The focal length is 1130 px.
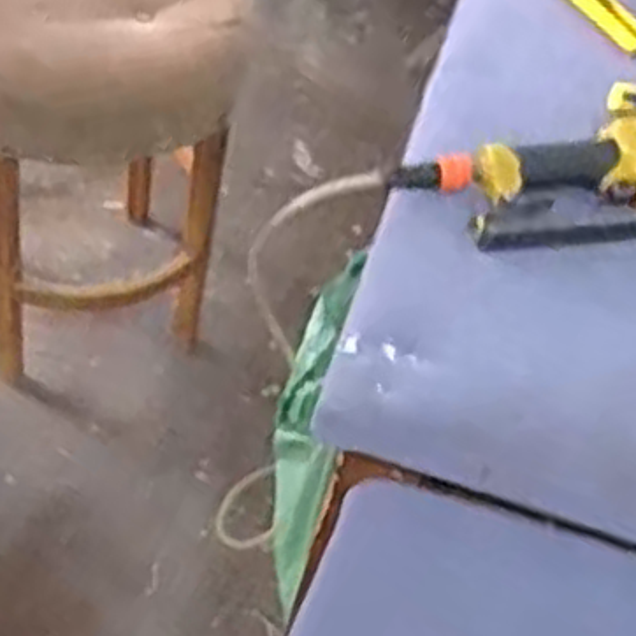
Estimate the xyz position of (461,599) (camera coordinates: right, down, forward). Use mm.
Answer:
(103, 204, 822)

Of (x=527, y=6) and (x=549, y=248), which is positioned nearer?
(x=549, y=248)

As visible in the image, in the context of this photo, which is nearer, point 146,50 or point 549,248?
point 549,248

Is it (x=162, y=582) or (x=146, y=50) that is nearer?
(x=146, y=50)

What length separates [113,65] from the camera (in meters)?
1.379

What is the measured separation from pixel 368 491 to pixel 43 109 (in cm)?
71.5

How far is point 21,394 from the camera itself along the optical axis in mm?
1734

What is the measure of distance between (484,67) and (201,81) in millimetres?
425

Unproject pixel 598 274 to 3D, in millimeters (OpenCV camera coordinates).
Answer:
(223, -33, 959)

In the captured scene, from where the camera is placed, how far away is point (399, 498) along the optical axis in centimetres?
87.8

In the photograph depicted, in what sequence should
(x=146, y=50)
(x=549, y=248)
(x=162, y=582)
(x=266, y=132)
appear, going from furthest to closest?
(x=266, y=132)
(x=162, y=582)
(x=146, y=50)
(x=549, y=248)

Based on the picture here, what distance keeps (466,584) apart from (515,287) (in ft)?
0.810

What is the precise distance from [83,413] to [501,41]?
90.4cm

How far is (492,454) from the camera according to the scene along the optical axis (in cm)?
86.0

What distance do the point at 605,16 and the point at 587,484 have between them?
56.9 centimetres

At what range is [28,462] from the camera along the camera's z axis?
1.658 meters

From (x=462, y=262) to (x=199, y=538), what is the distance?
0.810 m

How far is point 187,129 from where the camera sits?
56.52 inches

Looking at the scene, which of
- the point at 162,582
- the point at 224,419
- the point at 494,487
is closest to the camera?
the point at 494,487

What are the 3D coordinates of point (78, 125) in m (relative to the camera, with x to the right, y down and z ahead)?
(-0.292, -0.234, 1.376)

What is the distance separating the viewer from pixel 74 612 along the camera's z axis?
5.003 feet

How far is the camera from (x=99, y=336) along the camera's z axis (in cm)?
189.5

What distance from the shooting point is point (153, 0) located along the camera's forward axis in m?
1.538
